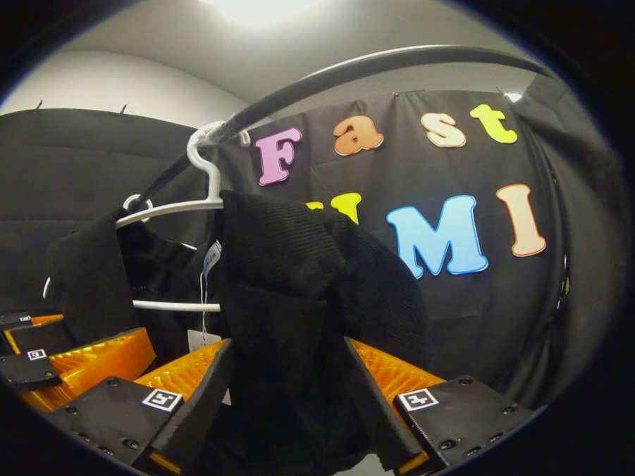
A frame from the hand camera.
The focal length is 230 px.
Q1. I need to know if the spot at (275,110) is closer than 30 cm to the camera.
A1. Yes.

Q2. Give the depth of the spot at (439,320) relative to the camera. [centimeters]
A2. 66.4

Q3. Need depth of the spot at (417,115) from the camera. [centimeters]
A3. 79.9

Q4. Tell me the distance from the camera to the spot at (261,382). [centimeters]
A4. 14.8

